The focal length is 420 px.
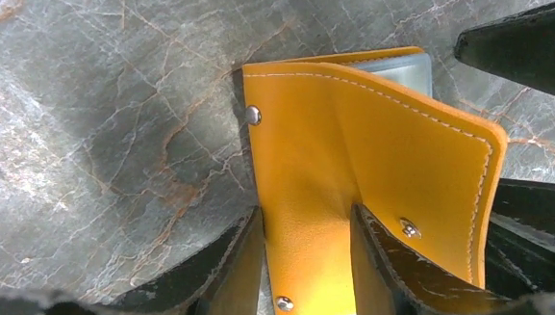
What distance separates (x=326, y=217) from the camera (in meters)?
0.14

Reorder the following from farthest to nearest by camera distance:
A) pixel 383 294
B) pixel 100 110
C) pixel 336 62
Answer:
pixel 336 62, pixel 100 110, pixel 383 294

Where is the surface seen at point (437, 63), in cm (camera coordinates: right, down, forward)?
(6.6, -3.9, 16.7)

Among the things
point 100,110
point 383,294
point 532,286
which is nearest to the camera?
point 383,294

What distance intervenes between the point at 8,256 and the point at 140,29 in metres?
0.08

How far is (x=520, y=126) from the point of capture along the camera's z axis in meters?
0.19

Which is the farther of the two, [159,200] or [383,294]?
[159,200]

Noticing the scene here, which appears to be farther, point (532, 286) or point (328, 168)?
point (328, 168)

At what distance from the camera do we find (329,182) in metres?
0.14

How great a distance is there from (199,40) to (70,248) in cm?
7.6

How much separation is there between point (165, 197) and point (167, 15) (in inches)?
2.25

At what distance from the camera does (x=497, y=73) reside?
161 millimetres

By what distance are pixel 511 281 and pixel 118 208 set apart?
0.389 ft

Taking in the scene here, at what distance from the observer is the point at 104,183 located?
0.13 m

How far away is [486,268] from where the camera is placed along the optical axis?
0.12 metres

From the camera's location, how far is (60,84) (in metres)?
0.12

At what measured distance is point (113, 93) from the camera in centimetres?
12.8

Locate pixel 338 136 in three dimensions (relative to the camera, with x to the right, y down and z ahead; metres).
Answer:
(0.019, -0.007, 0.129)

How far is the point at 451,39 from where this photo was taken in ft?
0.55

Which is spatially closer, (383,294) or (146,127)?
(383,294)

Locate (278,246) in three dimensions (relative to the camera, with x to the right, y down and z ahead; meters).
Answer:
(0.001, 0.031, 0.148)

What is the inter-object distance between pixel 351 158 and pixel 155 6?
7.5 cm
